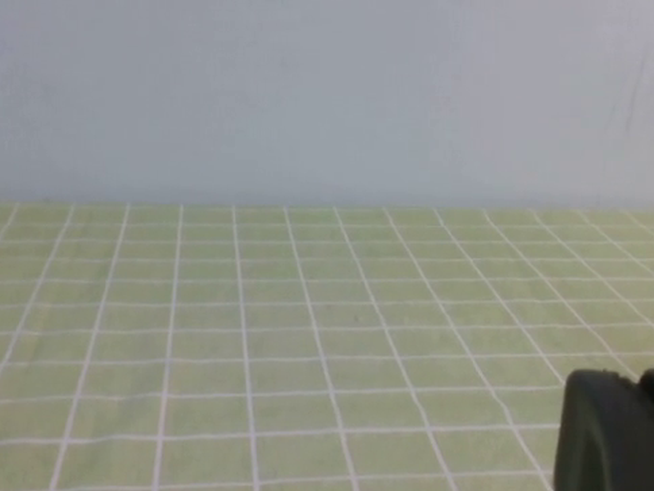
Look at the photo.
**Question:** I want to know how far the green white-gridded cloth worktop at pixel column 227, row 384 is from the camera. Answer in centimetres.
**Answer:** 46.6

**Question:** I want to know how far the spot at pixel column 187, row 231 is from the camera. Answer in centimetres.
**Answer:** 69.5

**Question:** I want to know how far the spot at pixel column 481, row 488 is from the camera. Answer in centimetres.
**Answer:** 39.0

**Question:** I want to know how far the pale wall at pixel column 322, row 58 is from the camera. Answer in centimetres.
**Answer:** 72.7

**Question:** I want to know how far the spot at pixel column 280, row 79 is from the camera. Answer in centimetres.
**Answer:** 72.7

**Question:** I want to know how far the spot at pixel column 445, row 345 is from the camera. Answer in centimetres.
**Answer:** 52.1

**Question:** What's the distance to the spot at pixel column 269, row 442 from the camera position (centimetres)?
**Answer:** 41.5

